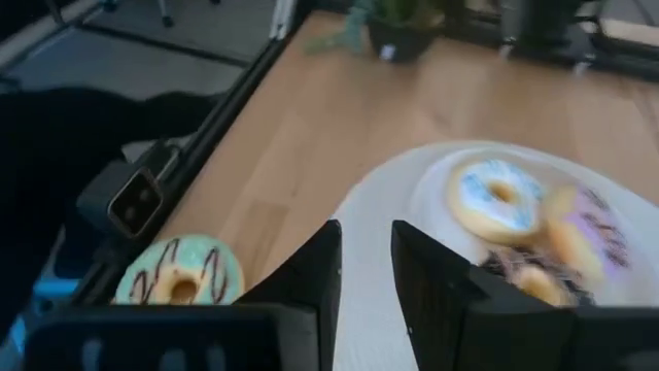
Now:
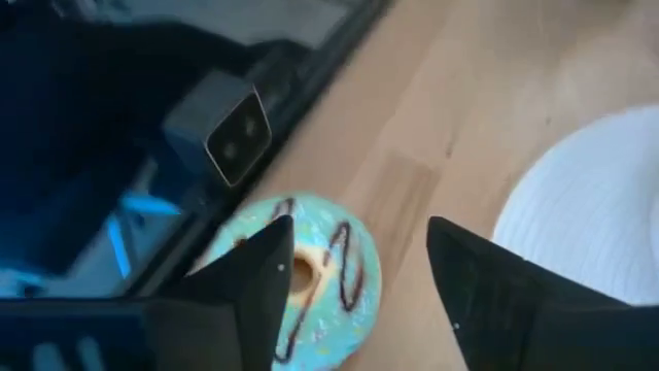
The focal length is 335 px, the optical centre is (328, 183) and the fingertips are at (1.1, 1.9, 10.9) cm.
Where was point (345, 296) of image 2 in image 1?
[215, 294]
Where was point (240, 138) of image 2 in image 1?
[137, 203]
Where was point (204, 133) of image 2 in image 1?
[107, 204]
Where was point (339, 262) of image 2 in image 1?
[210, 274]
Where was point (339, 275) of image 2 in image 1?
[211, 282]
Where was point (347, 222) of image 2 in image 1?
[216, 248]
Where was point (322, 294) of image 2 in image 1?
[200, 295]
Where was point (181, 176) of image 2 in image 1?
[92, 238]
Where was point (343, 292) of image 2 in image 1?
[213, 291]
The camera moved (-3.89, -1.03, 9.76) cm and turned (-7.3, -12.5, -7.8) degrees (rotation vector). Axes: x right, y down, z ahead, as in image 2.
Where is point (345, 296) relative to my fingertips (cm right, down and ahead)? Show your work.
Same point in image 1: (215, 294)
Lens distortion: small
Corrected for the turn = (215, 294) rotated by (7.3, 12.5, 7.8) degrees = (284, 234)
Disparity in y = 234 - 296 = -62 px
Pixels from centre = 234 - 183 = 51 px
Depth = (focal length · move down - pixels from centre · move ahead) / disparity = (335 · (-1.03) - 51 · 9.76) / (-62) = (-345.05 - 497.76) / (-62) = -842.81 / (-62) = 13.6 cm
Right of the camera = (x - centre x) · depth / focal length = (345 - 328) · 13.6 / 335 = 0.7 cm
Down from the camera = (y - centre y) · depth / focal length = (296 - 183) · 13.6 / 335 = 4.6 cm
Offset = (right, down, depth) - fingertips = (0.7, 4.6, 13.6) - (1.1, 1.9, 10.9) = (-0.4, 2.7, 2.7) cm
Would the fingertips close on that exact spot? no
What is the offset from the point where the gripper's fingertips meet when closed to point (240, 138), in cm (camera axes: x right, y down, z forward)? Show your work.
Same point in image 1: (137, 203)
Lens distortion: small, but the parallax is too slight for a reliable depth
Depth by eye ≈ 17.3 cm
Right of the camera = (x - centre x) · depth / focal length = (240 - 328) · 17.3 / 335 = -4.5 cm
Down from the camera = (y - centre y) · depth / focal length = (138 - 183) · 17.3 / 335 = -2.3 cm
Offset = (right, down, depth) - fingertips = (-4.5, -2.3, 17.3) - (1.1, 1.9, 10.9) = (-5.6, -4.2, 6.4) cm
Would the fingertips close on that exact spot? no
